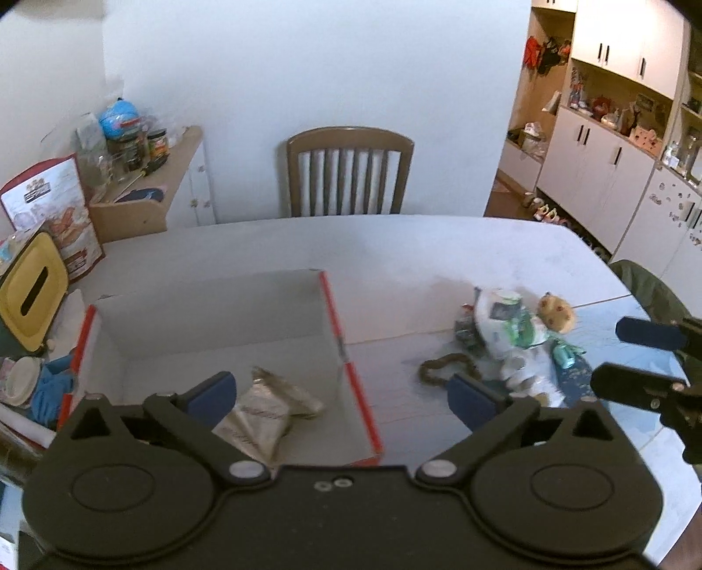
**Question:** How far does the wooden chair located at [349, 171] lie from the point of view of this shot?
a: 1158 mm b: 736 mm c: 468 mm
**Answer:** a: 1158 mm

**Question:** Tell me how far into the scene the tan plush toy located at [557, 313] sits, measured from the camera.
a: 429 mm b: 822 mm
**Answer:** a: 429 mm

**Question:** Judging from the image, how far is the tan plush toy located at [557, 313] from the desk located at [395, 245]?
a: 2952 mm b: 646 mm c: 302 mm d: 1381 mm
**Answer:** c: 302 mm

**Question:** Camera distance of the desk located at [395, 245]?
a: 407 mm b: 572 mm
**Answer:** b: 572 mm

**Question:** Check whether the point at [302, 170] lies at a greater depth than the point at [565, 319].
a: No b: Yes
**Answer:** b: Yes

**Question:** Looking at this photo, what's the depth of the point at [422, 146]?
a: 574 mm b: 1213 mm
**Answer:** b: 1213 mm

